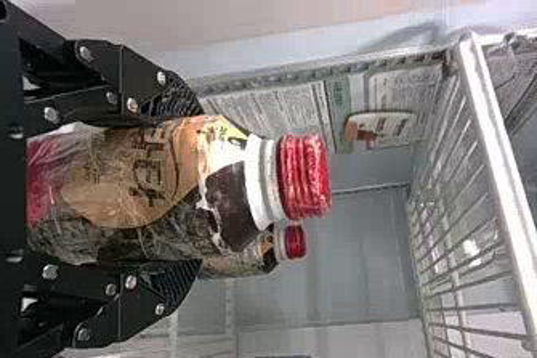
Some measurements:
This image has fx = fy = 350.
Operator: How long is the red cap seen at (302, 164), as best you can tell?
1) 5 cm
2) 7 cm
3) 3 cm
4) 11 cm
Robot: 3
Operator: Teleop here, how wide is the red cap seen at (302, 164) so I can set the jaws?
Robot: 2 cm.
